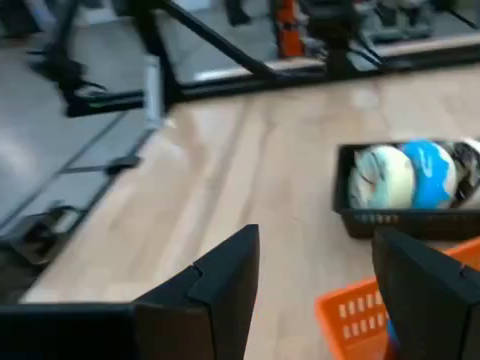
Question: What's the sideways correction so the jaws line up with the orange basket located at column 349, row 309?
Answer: 3.4 centimetres right

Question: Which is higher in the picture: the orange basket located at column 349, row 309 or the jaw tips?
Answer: the jaw tips

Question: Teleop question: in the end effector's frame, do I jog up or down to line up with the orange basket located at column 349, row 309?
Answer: down

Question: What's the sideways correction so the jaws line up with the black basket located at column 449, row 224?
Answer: 13.0 centimetres right

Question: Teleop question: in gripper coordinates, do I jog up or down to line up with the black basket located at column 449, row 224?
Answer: down

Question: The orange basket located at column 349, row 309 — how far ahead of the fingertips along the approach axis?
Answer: around 8.3 centimetres

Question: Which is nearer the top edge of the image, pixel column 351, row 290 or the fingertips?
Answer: the fingertips

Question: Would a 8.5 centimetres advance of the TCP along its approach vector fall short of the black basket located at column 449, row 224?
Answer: yes

